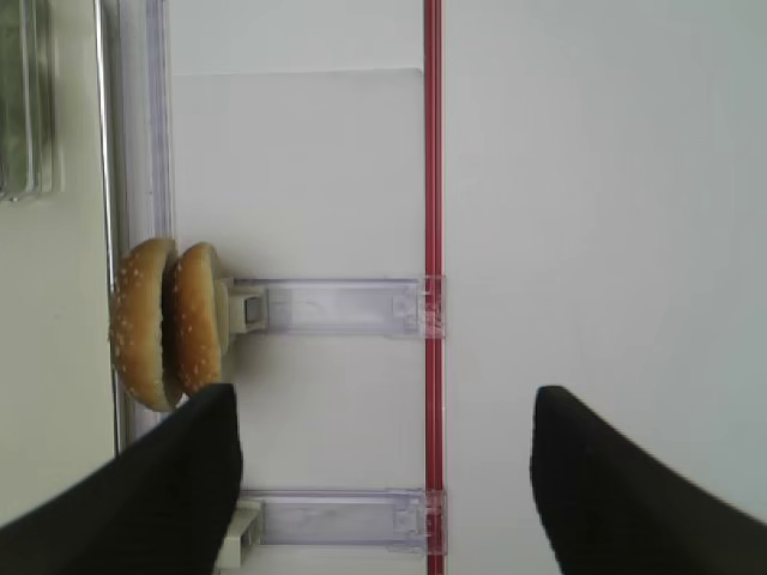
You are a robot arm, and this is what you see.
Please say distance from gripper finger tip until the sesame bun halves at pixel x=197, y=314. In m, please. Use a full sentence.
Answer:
The gap from the gripper tips to the sesame bun halves at pixel x=197, y=314 is around 0.180 m.
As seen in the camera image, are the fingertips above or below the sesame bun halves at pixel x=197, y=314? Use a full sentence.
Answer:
In the camera image, the fingertips are below the sesame bun halves at pixel x=197, y=314.
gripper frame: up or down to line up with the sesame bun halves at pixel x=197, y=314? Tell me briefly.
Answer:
Go down.
